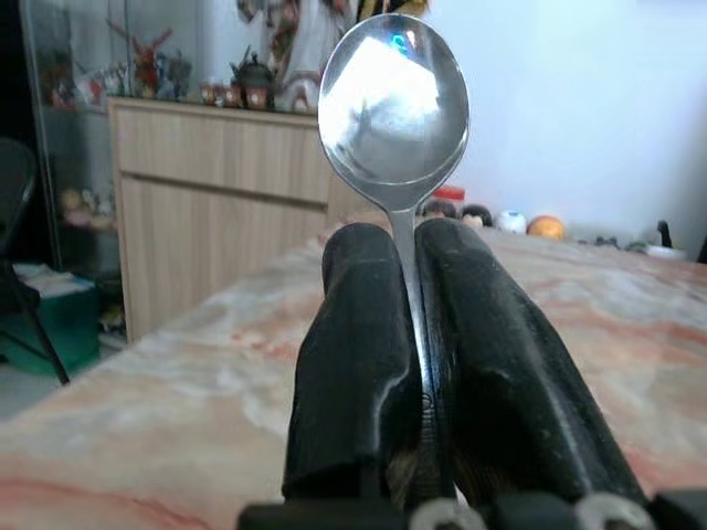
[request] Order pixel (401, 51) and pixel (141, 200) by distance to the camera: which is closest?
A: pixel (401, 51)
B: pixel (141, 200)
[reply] A
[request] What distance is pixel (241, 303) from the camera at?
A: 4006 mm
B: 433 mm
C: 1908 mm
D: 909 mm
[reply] B
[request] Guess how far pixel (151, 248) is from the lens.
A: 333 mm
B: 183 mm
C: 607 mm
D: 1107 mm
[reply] D
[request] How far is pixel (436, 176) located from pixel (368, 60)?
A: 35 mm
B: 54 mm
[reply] A
